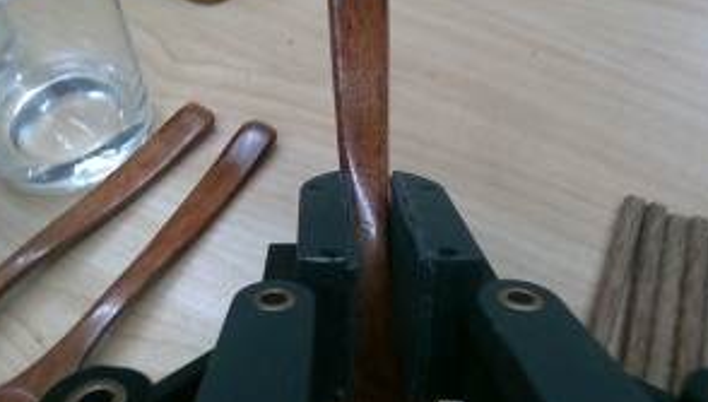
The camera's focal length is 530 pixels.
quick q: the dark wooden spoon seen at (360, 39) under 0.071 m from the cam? no
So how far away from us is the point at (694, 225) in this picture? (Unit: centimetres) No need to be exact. 19 cm
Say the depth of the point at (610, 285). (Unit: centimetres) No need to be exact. 17 cm
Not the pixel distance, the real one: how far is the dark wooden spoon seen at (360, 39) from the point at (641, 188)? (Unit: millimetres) 143 mm
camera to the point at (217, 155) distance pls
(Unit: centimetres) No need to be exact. 20 cm
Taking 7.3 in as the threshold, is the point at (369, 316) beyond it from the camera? no
